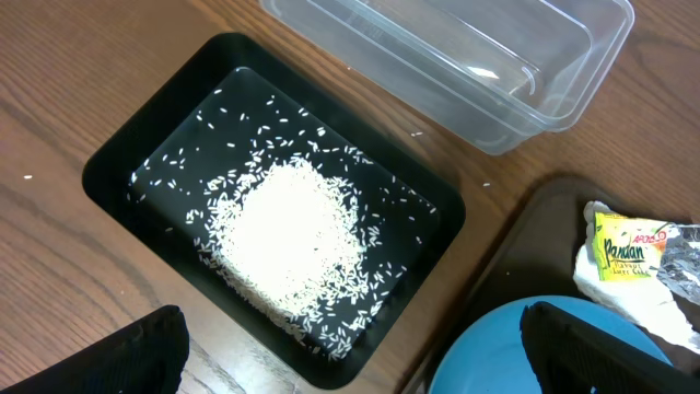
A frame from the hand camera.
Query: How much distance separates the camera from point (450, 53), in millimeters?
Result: 368 mm
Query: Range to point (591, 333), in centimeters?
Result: 7.1 cm
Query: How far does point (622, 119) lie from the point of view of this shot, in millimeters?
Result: 360 mm
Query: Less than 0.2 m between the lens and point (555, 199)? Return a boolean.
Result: False
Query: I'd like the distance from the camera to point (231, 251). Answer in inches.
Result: 12.2 in
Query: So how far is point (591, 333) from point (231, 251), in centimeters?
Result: 28.5 cm
